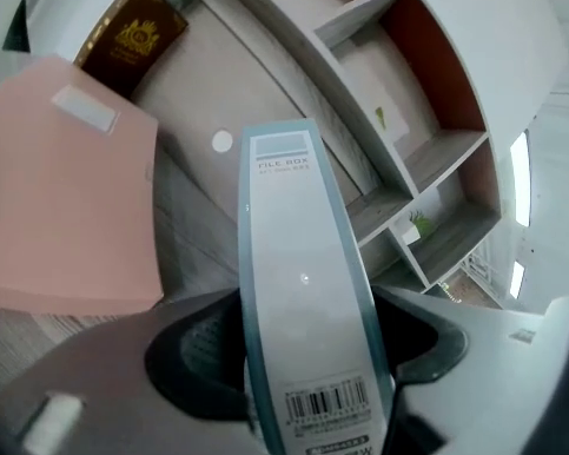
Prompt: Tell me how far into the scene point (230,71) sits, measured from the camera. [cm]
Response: 27.3 cm.

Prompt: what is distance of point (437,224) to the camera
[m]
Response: 0.415 m.

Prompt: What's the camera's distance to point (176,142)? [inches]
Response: 13.6 in.

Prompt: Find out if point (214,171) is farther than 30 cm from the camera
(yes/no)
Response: Yes.

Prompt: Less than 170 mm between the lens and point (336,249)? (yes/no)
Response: Yes.

